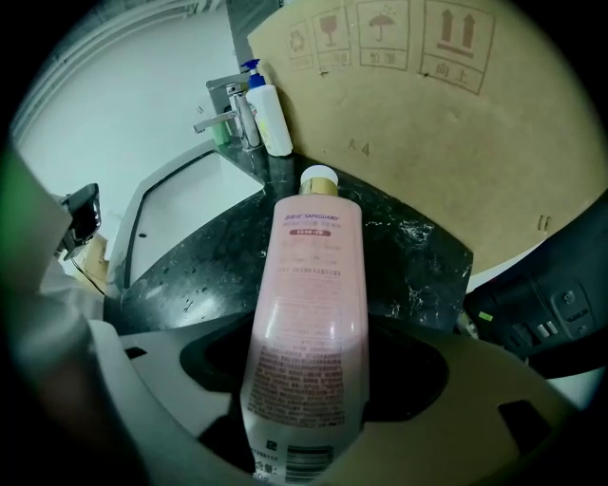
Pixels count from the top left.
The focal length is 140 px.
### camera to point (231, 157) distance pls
34 cm.

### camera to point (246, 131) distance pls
29 cm.

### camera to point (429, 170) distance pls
11 cm.

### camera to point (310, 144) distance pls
24 cm.

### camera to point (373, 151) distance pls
15 cm.

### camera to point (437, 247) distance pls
13 cm.

